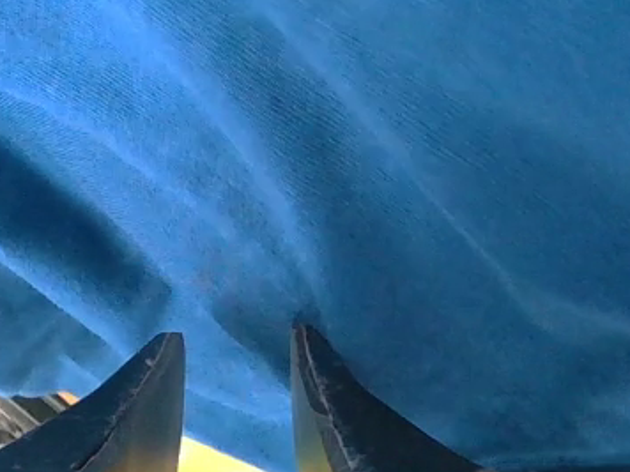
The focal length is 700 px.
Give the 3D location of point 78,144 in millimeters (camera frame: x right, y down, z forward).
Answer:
(-48, -19, 140)

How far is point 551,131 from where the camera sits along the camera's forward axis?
88mm

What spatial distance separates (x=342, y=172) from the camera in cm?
11.1

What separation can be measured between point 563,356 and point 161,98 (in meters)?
0.08

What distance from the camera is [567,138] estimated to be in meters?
0.09

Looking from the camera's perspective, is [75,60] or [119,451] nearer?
[119,451]

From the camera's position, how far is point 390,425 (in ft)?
0.30

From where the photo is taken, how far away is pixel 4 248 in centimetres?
14.9

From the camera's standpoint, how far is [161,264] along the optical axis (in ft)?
0.48

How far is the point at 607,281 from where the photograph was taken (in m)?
0.10

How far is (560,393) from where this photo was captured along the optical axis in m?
0.12

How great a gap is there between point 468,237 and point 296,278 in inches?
1.49

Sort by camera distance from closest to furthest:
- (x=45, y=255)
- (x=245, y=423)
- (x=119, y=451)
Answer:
(x=119, y=451) → (x=45, y=255) → (x=245, y=423)

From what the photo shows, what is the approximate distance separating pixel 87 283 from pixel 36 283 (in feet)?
0.04

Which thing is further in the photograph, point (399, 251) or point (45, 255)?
point (45, 255)

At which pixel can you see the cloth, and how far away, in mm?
(399, 36), 88 mm

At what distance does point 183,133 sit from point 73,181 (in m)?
0.04

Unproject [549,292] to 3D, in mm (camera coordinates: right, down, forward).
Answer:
(34, 8, 103)
